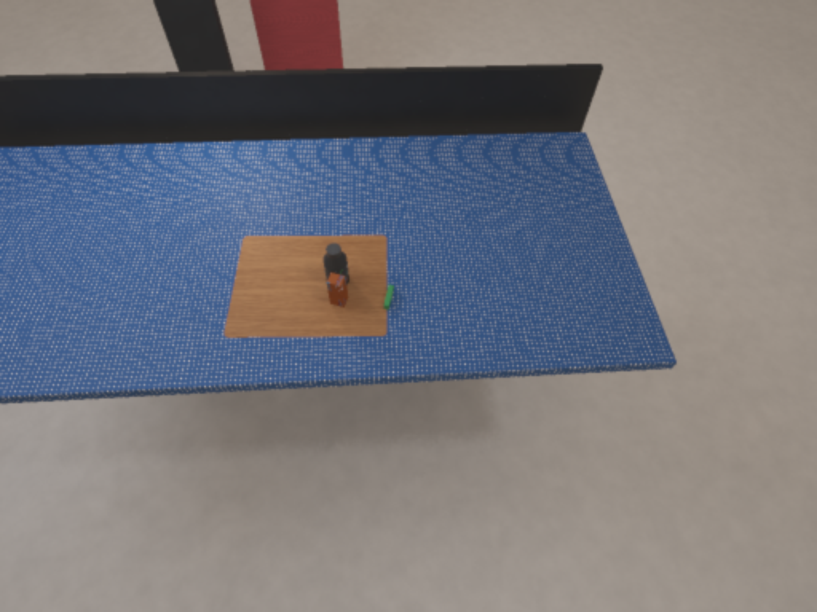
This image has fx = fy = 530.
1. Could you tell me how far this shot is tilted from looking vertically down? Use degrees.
34°
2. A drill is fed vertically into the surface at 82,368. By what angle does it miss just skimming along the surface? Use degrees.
90°
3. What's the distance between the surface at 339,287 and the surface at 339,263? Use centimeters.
5 centimeters
